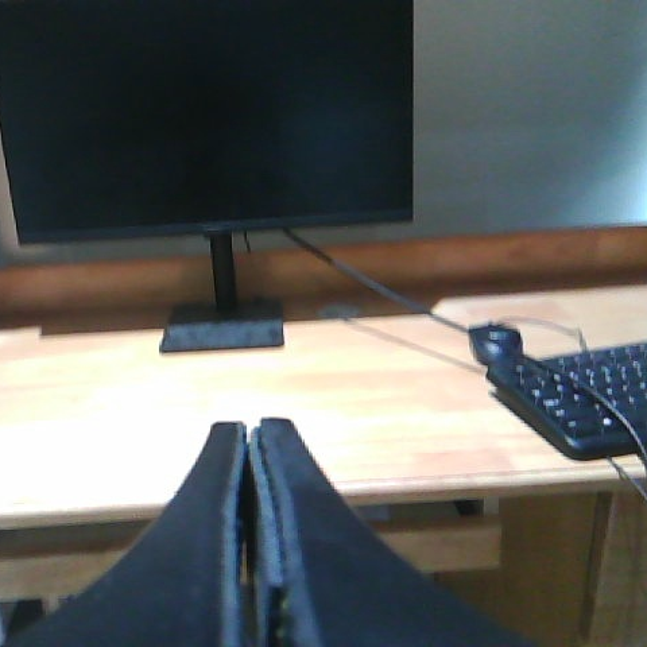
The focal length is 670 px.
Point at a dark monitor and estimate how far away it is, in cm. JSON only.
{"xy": [197, 116], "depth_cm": 86.7}
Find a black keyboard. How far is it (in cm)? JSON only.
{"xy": [604, 388], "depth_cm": 68.3}
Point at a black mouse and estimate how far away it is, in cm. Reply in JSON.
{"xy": [494, 340], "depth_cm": 81.8}
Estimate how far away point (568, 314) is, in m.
0.951
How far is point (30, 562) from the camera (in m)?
0.644
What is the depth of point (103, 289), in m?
1.089
